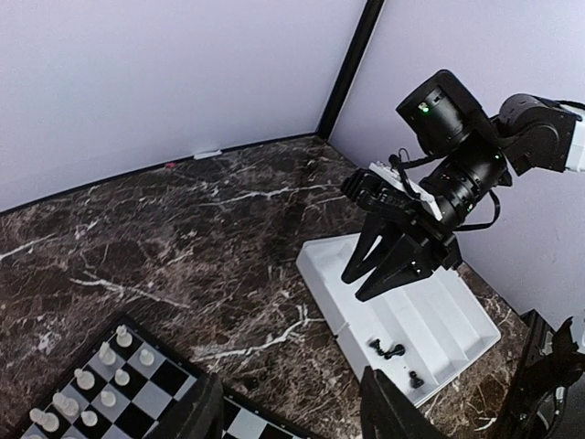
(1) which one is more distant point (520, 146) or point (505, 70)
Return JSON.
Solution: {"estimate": "point (505, 70)"}
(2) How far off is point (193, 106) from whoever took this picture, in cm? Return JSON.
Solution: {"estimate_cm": 54.7}
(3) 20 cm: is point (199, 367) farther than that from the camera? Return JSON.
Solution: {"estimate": true}
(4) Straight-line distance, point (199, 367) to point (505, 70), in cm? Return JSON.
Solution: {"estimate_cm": 73.5}
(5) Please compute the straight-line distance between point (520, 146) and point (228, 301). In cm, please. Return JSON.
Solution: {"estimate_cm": 37.3}
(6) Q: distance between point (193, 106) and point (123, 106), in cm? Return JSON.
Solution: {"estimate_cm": 13.8}
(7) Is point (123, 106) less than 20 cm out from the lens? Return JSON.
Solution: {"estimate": false}
